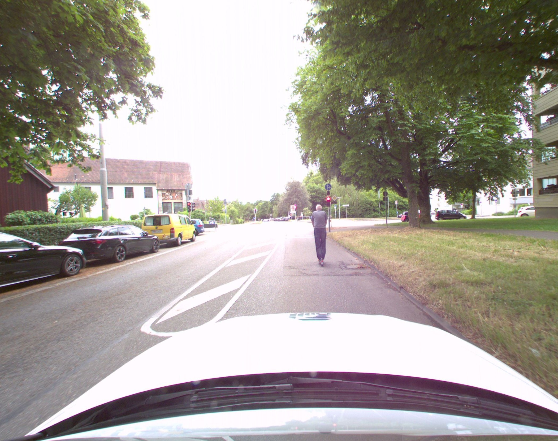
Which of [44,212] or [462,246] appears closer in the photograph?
[462,246]

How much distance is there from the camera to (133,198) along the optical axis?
54.0 metres

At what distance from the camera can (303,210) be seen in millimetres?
65554

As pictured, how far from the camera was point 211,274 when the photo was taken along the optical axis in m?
7.29

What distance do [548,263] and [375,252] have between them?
4.25 m

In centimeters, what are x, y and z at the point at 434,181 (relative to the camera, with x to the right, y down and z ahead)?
(1555, -380, 2405)

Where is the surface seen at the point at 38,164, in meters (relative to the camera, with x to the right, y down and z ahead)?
(-8.68, -2.01, 10.38)

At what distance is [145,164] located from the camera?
59.1 meters

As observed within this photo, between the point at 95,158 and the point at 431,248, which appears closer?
the point at 431,248

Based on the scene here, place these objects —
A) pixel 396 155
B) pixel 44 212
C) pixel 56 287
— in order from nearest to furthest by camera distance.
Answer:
pixel 56 287
pixel 396 155
pixel 44 212

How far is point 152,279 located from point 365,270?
5722 mm

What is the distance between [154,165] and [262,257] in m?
57.4

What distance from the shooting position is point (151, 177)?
55.8m

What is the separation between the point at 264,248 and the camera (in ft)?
42.3

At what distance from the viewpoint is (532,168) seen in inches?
876

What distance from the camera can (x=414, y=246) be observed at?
27.0ft

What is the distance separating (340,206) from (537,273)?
167 ft

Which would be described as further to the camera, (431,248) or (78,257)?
(78,257)

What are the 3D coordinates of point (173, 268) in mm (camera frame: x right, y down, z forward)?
(-3322, 1517, 8699)

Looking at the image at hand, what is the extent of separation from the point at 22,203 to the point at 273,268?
17.0 metres

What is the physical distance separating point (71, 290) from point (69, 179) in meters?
55.0

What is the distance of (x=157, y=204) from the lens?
55.5 m

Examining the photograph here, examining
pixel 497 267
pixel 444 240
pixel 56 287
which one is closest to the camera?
pixel 497 267
